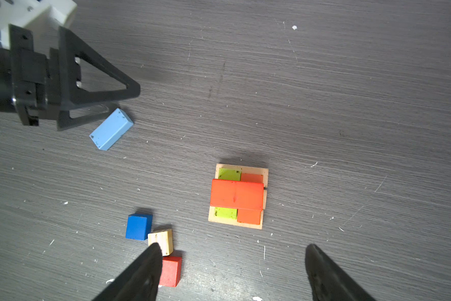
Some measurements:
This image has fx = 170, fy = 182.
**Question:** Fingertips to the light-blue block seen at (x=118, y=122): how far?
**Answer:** about 26.9 cm

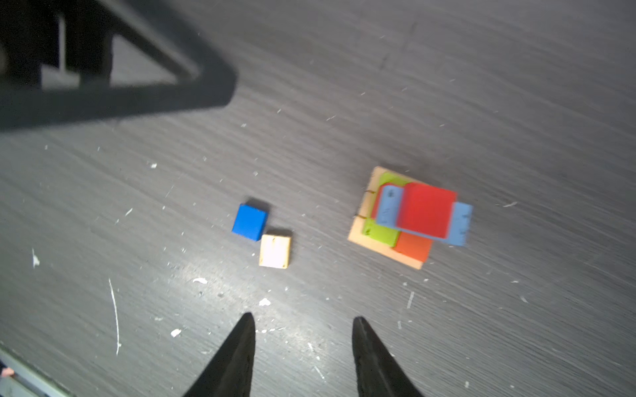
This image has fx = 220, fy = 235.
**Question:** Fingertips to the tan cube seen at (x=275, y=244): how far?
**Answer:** about 13.8 cm

